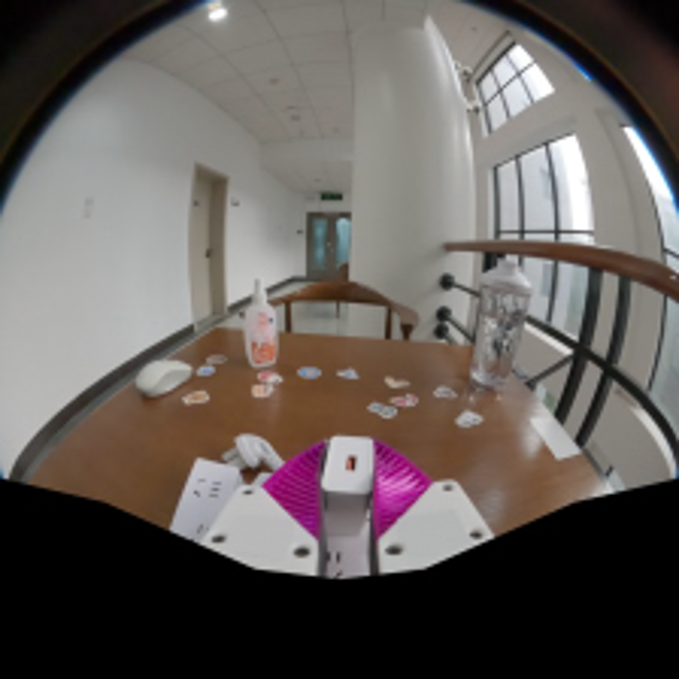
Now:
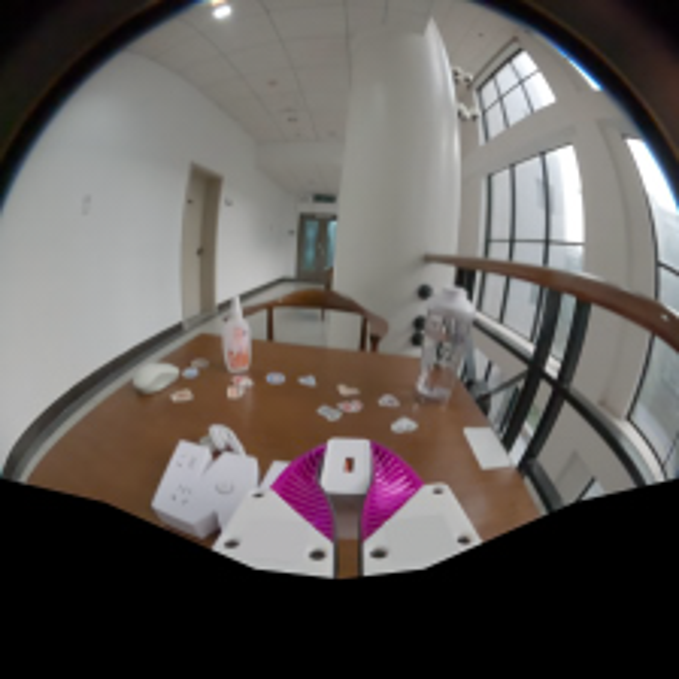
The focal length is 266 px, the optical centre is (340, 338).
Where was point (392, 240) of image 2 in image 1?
[411, 230]
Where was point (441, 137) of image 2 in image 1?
[452, 126]
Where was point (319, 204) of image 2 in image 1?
[327, 202]
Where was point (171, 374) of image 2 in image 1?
[182, 372]
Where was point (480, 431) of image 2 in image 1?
[545, 421]
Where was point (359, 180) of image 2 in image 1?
[372, 169]
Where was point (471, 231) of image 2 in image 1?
[480, 224]
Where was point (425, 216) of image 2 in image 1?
[443, 204]
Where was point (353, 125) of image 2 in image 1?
[362, 116]
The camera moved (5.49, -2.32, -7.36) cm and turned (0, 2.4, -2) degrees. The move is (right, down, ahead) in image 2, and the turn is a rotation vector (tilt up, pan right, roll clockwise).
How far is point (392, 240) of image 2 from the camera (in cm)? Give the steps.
In image 1: (411, 230)
Lens distortion: too large to triangulate
Estimated depth ≈ 141.8 cm
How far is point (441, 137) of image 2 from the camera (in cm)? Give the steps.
In image 1: (452, 126)
Lens distortion: too large to triangulate
Estimated depth ≈ 123.8 cm
